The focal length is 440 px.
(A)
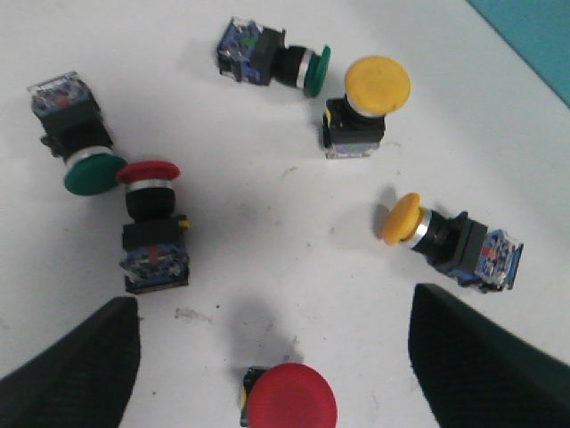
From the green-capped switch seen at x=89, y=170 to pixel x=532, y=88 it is 34 cm.
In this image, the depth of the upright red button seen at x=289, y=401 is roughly 19 cm.
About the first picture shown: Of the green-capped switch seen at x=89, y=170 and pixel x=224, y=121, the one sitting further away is pixel x=224, y=121.
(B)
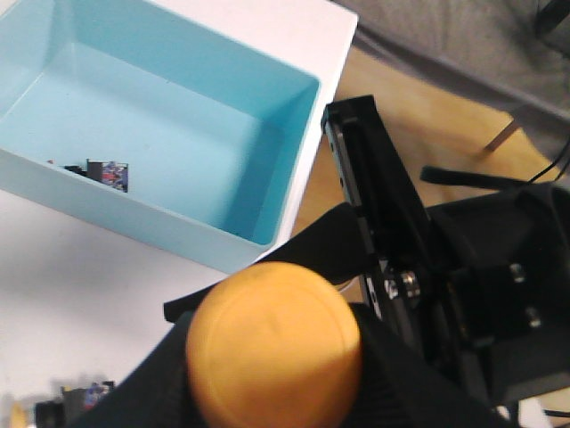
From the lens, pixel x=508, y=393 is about 14 cm away.
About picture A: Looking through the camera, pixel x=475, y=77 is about 35 cm away.
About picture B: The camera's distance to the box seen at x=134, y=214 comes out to 40 cm.
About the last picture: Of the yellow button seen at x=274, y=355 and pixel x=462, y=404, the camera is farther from the yellow button seen at x=274, y=355.
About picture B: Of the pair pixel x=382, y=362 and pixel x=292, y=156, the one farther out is pixel x=292, y=156.
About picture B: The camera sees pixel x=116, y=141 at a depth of 49 cm.
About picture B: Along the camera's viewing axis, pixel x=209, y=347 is 9 cm out.
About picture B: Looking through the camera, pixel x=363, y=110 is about 18 cm away.
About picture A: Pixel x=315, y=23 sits 36 cm from the camera.
